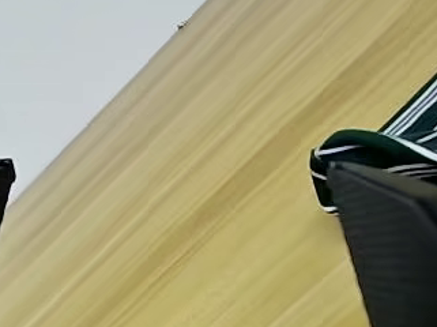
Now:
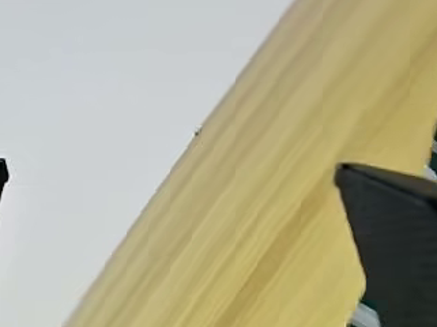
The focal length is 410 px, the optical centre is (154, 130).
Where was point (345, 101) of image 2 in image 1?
out of view
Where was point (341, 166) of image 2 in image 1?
on the gripper
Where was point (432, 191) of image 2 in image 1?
on the gripper
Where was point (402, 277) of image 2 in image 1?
on the gripper
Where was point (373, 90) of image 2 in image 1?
out of view
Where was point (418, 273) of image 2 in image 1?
on the gripper
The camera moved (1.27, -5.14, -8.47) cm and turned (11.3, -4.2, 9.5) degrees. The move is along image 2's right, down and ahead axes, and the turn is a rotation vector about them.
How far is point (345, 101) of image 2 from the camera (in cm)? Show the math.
Same point in image 1: out of view, so can't triangulate
Estimated depth ≈ 41.9 cm
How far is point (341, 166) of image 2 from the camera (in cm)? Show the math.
Same point in image 1: it moves with the camera, so can't triangulate
Estimated depth ≈ 9.3 cm
